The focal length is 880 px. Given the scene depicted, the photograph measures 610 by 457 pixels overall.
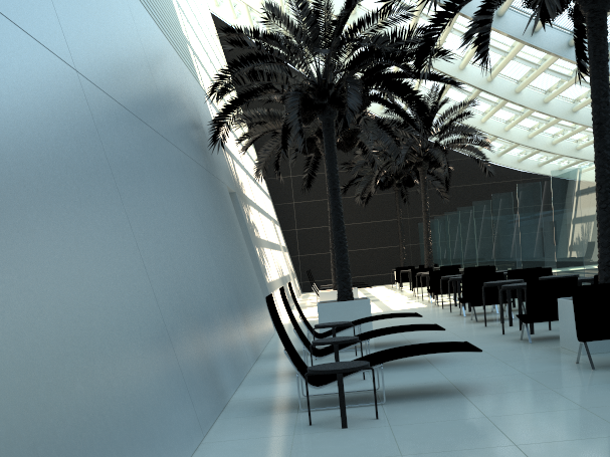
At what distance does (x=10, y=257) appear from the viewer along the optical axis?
4415 mm

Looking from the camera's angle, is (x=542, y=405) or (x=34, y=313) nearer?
(x=34, y=313)

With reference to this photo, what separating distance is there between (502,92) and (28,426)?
2671 cm

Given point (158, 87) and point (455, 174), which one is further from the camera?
point (455, 174)

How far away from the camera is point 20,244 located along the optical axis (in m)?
4.64

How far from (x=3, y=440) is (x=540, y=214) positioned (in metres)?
16.9

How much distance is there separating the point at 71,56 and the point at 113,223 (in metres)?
1.61

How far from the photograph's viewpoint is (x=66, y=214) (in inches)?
226

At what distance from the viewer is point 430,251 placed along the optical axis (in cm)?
3006

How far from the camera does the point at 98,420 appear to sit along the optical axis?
4.83m

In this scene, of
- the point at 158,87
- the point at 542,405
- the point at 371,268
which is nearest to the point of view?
the point at 542,405

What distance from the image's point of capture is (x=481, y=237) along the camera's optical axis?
81.3 feet

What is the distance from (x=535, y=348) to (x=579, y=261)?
5025 mm

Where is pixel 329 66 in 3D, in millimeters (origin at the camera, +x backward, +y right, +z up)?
(-17809, 467, 3073)

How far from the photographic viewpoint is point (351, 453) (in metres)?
6.36

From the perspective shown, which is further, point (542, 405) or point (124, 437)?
point (542, 405)

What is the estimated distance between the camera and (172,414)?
21.8 feet

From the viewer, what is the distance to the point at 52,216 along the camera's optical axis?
5.41m

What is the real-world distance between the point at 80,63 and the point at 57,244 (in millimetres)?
3085

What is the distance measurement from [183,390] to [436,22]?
22.7ft

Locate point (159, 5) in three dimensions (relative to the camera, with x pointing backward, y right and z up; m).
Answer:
(-17.44, -2.74, 4.11)

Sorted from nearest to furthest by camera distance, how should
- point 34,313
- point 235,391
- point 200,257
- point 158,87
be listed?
point 34,313 < point 235,391 < point 200,257 < point 158,87

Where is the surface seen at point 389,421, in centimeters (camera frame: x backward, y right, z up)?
(-748, 74, -167)
